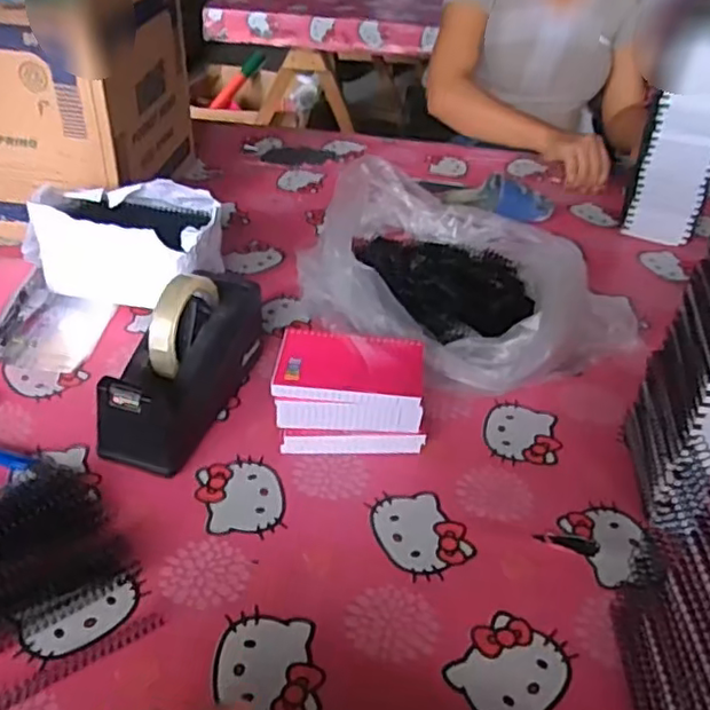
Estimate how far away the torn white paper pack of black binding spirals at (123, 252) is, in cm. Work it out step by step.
Edge pixels: (22, 249), (221, 242)
True size ≈ 22.6 cm
Size in pixels = √((221 − 22)² + (249 − 242)²) = 199 px
Focal length ≈ 700 px
Distance from the camera = focal length × true size ÷ size in pixels = 700 × 22.6 ÷ 199 = 79.5 cm
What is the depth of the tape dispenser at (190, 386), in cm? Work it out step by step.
Edge pixels: (245, 277), (113, 462)
True size ≈ 21.0 cm
Size in pixels = √((245 − 113)² + (462 − 277)²) = 227 px
Distance from the camera = focal length × true size ÷ size in pixels = 700 × 21.0 ÷ 227 = 64.8 cm
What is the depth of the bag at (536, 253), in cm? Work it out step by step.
Edge pixels: (326, 208), (638, 344)
True size ≈ 38.9 cm
Size in pixels = √((638 − 326)² + (344 − 208)²) = 340 px
Distance from the camera = focal length × true size ÷ size in pixels = 700 × 38.9 ÷ 340 = 80.1 cm
